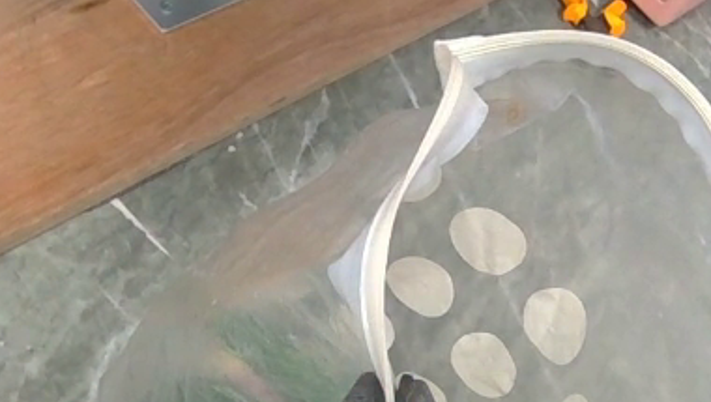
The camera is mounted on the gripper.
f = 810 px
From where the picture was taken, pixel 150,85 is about 0.440 m away.
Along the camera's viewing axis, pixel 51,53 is 0.430 m out.
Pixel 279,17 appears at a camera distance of 0.494 m.
